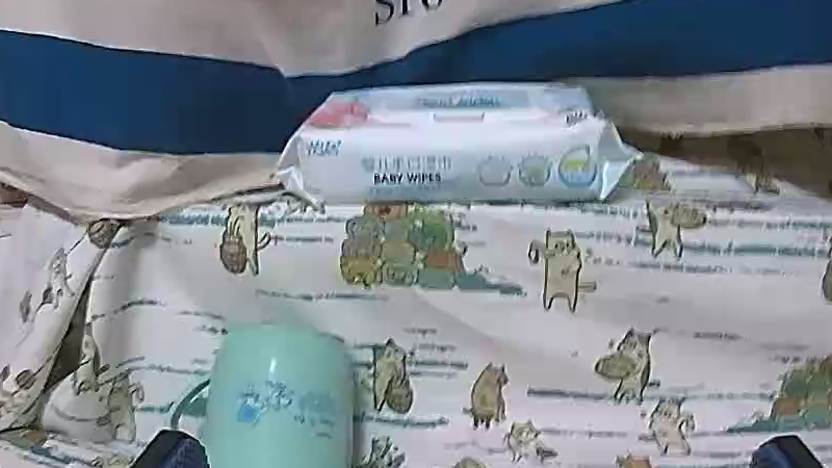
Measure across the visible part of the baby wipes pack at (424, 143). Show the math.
Real span: about 20.5 cm
Opposite edges: (288, 143), (623, 143)
Apparent span = 623 - 288 = 335 px
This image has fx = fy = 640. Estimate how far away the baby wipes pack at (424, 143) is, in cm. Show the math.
Depth = focal length * real span / apparent span = 640 * 20.5 / 335 = 39.2 cm
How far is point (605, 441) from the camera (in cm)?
40.1
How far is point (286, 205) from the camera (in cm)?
39.3
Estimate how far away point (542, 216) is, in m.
0.388
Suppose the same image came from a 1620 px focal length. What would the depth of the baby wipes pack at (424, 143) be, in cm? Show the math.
Depth = focal length * real span / apparent span = 1620 * 20.5 / 335 = 99.1 cm
